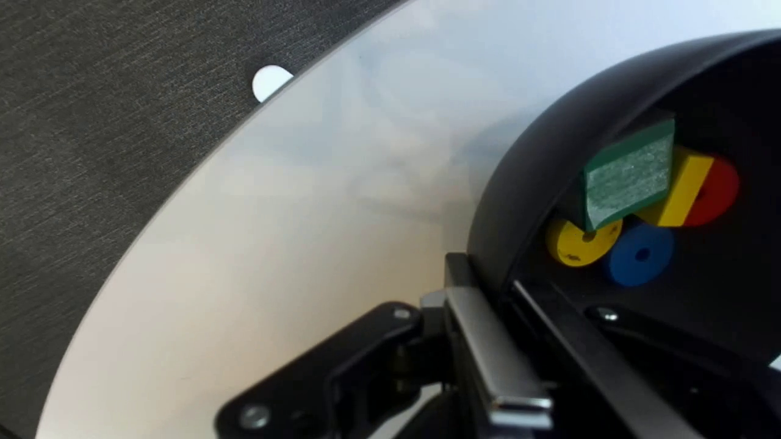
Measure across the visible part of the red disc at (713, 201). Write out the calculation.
True size ≈ 2.6 cm
Edge pixels: (703, 224), (731, 165)
Apparent size = √((731 − 703)² + (224 − 165)²) = 65 px
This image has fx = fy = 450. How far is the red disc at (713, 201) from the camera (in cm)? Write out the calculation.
Distance from the camera = focal length × true size ÷ apparent size = 450 × 2.6 ÷ 65 = 18.0 cm
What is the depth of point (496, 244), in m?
0.12
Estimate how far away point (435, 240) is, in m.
0.23
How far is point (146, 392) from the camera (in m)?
0.25
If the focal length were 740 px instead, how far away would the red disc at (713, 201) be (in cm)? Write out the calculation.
Distance from the camera = focal length × true size ÷ apparent size = 740 × 2.6 ÷ 65 = 29.6 cm
